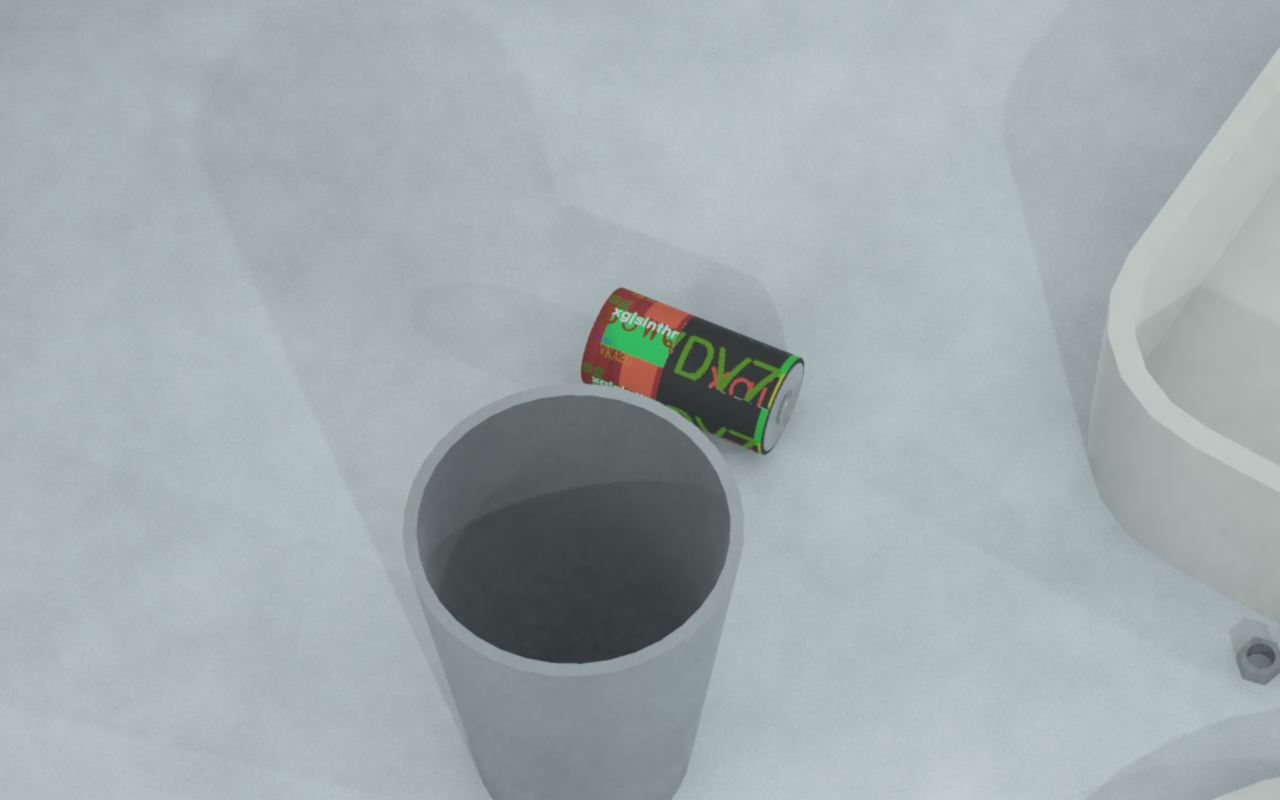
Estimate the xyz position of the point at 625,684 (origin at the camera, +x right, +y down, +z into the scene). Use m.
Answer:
(-0.003, 0.061, 0.800)

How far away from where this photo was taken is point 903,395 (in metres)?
0.95

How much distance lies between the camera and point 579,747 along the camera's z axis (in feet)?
2.72

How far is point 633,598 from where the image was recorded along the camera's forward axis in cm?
88.3

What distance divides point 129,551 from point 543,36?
0.621 ft

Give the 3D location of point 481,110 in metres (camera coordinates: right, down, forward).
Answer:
(-0.042, -0.077, 0.999)

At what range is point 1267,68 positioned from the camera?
36.87 inches

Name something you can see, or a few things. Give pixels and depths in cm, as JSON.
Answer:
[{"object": "cup", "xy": [576, 579], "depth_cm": 88.2}]

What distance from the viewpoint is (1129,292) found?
35.43 inches

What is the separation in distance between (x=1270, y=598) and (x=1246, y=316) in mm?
87

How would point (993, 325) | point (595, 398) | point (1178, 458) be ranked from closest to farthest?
point (595, 398), point (1178, 458), point (993, 325)

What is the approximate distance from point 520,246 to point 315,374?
0.213 ft

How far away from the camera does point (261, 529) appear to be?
0.93 meters

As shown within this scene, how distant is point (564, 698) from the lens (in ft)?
2.63

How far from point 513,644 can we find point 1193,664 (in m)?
0.16

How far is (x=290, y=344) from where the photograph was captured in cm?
95.9

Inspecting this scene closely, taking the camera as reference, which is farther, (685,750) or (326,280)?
(326,280)

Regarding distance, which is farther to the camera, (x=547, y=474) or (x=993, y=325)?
(x=993, y=325)
